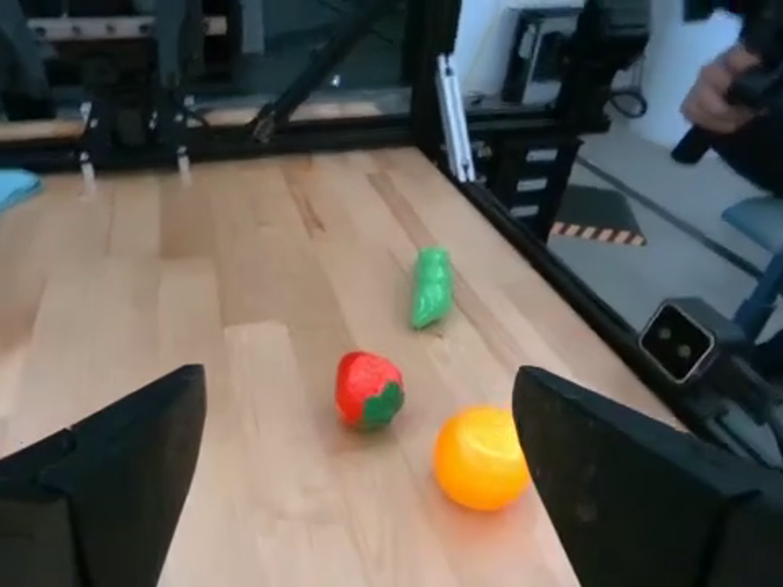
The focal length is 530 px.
Question: Estimate the red toy strawberry near (369, 385)'s real width, not how big it looks in the image.
Answer: Roughly 39 mm

Question: Say which is more distant from the camera: the green pod near (434, 274) or the red toy strawberry near (369, 385).
Answer: The green pod

Question: Estimate how far the green pod near (434, 274) lies from the red toy strawberry near (369, 385) in the physical scene.
Answer: Roughly 143 mm

